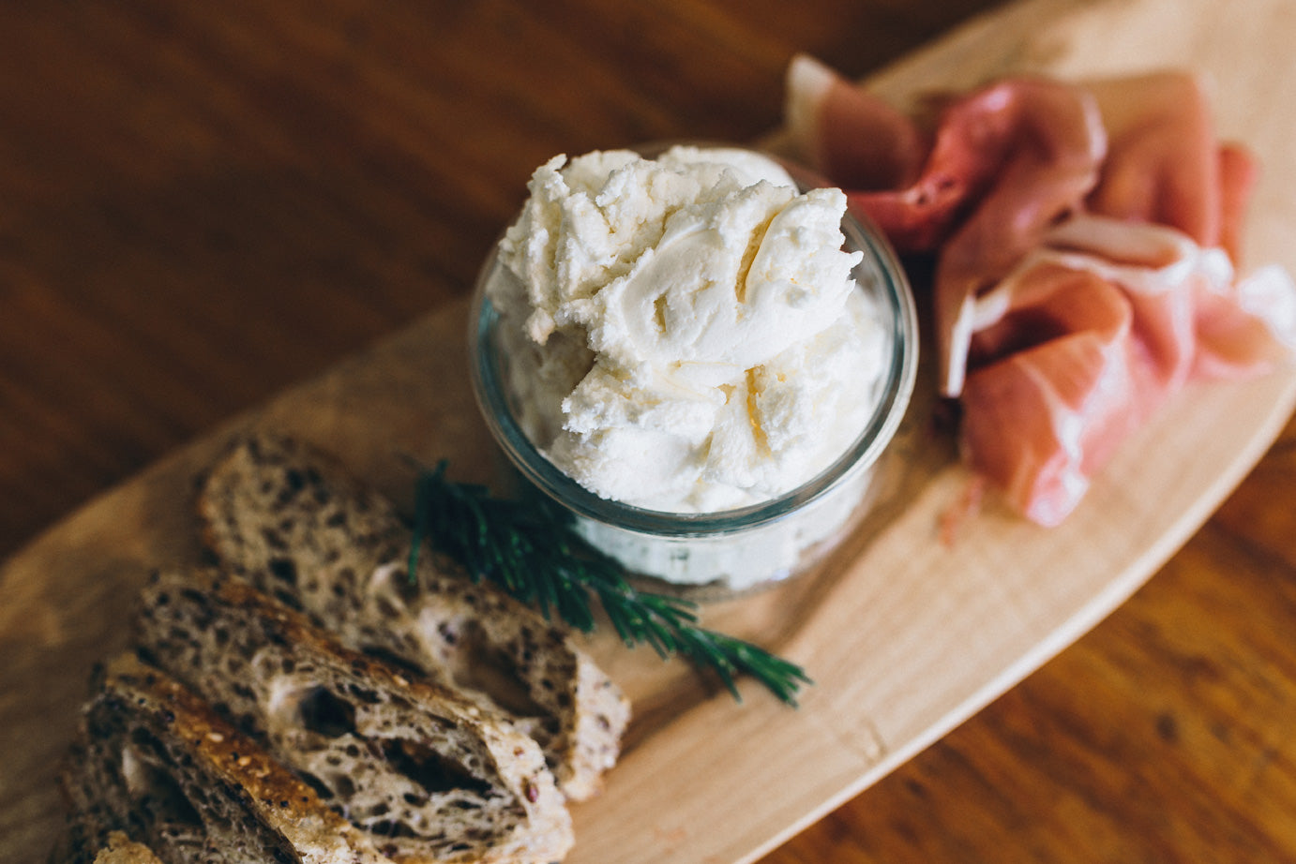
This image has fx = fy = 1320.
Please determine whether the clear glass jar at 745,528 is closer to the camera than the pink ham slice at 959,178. Yes.
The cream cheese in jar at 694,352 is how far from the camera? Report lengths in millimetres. Approx. 220 millimetres.
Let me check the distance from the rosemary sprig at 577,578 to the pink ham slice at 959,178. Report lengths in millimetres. Approx. 131 millimetres.
